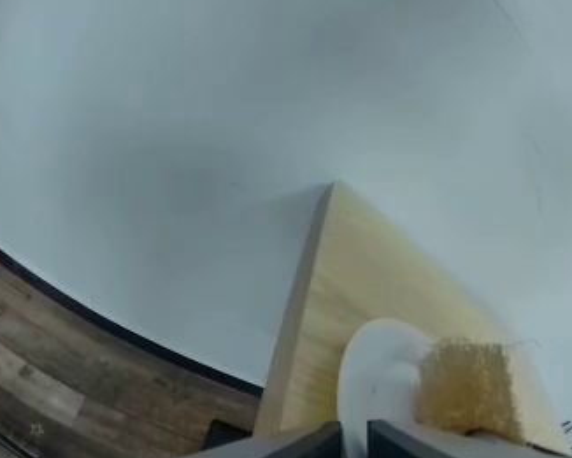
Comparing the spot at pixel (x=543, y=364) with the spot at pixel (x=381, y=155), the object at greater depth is the spot at pixel (x=543, y=364).
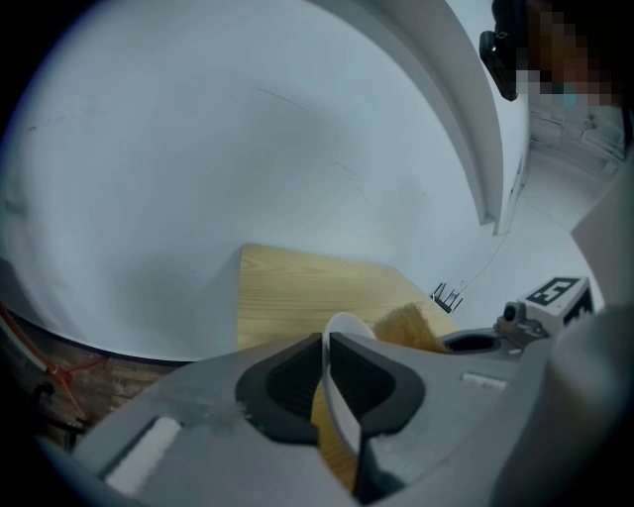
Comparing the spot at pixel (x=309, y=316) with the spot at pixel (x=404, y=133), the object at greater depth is the spot at pixel (x=404, y=133).
